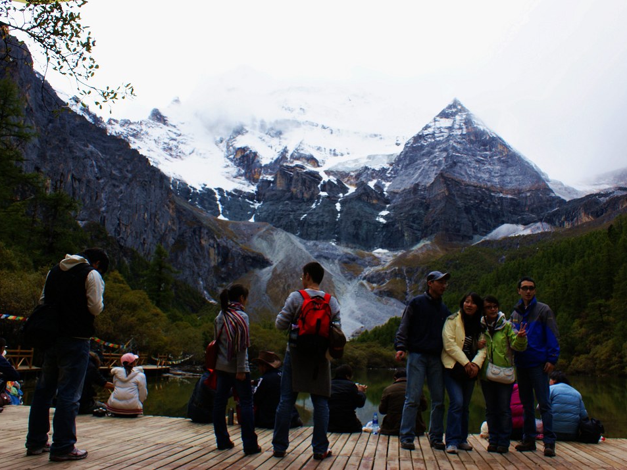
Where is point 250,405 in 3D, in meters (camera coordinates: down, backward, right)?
(1.89, -5.66, -0.69)

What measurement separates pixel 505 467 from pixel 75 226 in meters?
62.9

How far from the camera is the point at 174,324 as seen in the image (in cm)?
5429

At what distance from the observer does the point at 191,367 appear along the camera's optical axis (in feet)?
155

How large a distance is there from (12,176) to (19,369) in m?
16.6

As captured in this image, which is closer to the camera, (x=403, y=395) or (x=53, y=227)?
(x=403, y=395)

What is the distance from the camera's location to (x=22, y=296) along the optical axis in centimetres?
2354

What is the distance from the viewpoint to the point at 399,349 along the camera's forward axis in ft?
19.7

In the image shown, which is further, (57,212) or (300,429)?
(57,212)

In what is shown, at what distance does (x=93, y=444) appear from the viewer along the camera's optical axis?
5800mm

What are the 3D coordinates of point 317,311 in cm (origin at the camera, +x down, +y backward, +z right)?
(79, -523, 4)

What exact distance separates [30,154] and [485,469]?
86.7 metres

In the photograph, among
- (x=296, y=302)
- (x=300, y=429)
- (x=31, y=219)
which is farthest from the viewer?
(x=31, y=219)

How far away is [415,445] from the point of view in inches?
244

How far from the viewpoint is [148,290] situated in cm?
6486

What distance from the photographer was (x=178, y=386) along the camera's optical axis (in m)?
28.6

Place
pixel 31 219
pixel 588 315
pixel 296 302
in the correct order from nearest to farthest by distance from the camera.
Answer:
pixel 296 302, pixel 31 219, pixel 588 315

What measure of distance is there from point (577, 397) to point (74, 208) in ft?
128

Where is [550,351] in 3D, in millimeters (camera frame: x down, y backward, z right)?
(1399, -6153, 2844)

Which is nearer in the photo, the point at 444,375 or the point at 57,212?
the point at 444,375

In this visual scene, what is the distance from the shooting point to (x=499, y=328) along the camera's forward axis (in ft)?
20.3

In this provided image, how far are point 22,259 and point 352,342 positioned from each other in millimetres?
53334

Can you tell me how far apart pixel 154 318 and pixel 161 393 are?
1848 centimetres
